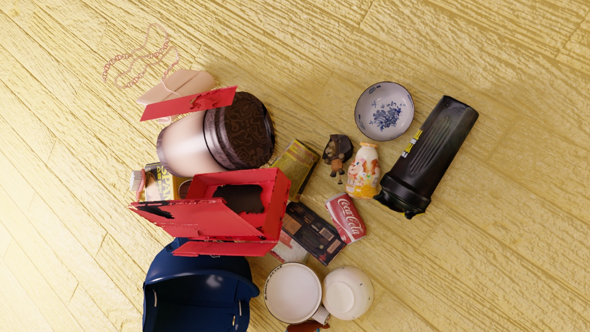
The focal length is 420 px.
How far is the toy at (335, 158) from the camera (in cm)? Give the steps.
Edge pixels: (344, 134), (330, 176)
True size ~ 8.7 cm
Size in the image = sqrt((344 - 330)**2 + (176 - 134)**2) = 44 px
Depth = focal length * true size / size in the image = 420 * 8.7 / 44 = 83.0 cm
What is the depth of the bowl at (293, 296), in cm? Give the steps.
Edge pixels: (292, 262), (292, 324)
True size ~ 12.4 cm
Size in the image = 324 - 262 = 62 px
Depth = focal length * true size / size in the image = 420 * 12.4 / 62 = 84.0 cm
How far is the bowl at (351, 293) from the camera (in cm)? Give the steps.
Edge pixels: (348, 266), (348, 320)
True size ~ 10.8 cm
Size in the image = 320 - 266 = 54 px
Depth = focal length * true size / size in the image = 420 * 10.8 / 54 = 84.0 cm
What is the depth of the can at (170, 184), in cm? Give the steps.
Edge pixels: (145, 181), (191, 181)
True size ~ 11.4 cm
Size in the image = 191 - 145 = 46 px
Depth = focal length * true size / size in the image = 420 * 11.4 / 46 = 104.1 cm
